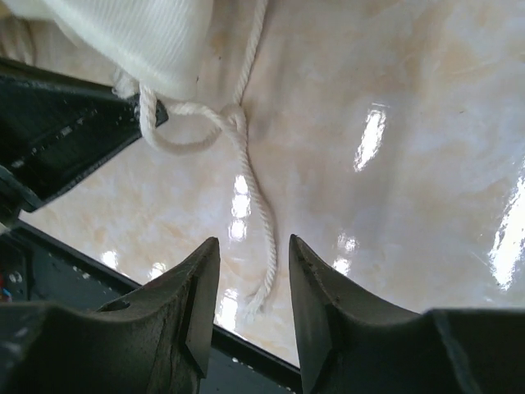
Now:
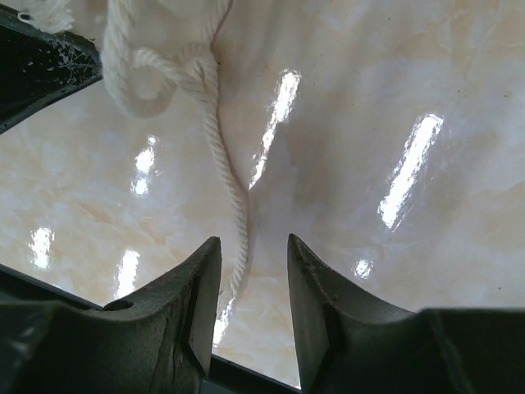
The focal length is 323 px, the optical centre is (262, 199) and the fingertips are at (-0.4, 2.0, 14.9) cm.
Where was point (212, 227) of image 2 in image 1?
[249, 237]
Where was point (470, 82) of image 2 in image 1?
[429, 105]
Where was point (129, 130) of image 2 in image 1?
[192, 168]
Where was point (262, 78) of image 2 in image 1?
[274, 123]
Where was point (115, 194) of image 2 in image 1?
[185, 215]
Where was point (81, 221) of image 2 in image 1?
[164, 237]
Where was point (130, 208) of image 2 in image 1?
[194, 226]
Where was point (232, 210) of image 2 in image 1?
[261, 222]
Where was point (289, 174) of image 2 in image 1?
[301, 192]
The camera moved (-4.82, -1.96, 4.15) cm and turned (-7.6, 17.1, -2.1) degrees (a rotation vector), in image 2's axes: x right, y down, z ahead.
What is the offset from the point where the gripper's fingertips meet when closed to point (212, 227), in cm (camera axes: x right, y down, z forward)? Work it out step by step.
Same point in image 1: (249, 237)
Lens distortion: small
Corrected for the turn = (249, 237) rotated by (7.6, -17.1, 2.1) degrees = (148, 192)
Shift in x = 148 - 212 = -64 px
Pixels from centre = 148 - 262 = -114 px
Depth = (focal length * move right - pixels from centre * move ahead) / shift = (323 * (-4.82) - (-114) * 4.15) / (-64) = (-1556.86 - (-473.1)) / (-64) = -1083.76 / (-64) = 16.9 cm
Right of the camera = (x - centre x) * depth / focal length = (212 - 262) * 16.9 / 323 = -2.6 cm
Down from the camera = (y - centre y) * depth / focal length = (227 - 199) * 16.9 / 323 = 1.5 cm
From the fingertips = (right, down, depth) - fingertips = (-2.6, 1.5, 16.9) - (-0.4, 2.0, 14.9) = (-2.2, -0.5, 2.0) cm
Between the fingers? no
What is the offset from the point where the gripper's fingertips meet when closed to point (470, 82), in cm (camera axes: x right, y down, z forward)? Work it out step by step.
Same point in image 1: (429, 105)
Lens distortion: small
Corrected for the turn = (429, 105) rotated by (7.6, -17.1, 2.1) degrees = (329, 73)
Shift in x = 329 - 470 = -141 px
Pixels from centre = 329 - 262 = 67 px
Depth = (focal length * move right - pixels from centre * move ahead) / shift = (323 * (-4.82) - 67 * 4.15) / (-141) = (-1556.86 - 278.05) / (-141) = -1834.91 / (-141) = 13.0 cm
Right of the camera ≈ 8.5 cm
Down from the camera ≈ -4.8 cm
From the fingertips = (right, down, depth) - fingertips = (8.5, -4.8, 13.0) - (-0.4, 2.0, 14.9) = (8.9, -6.8, -1.9) cm
Between the fingers? no
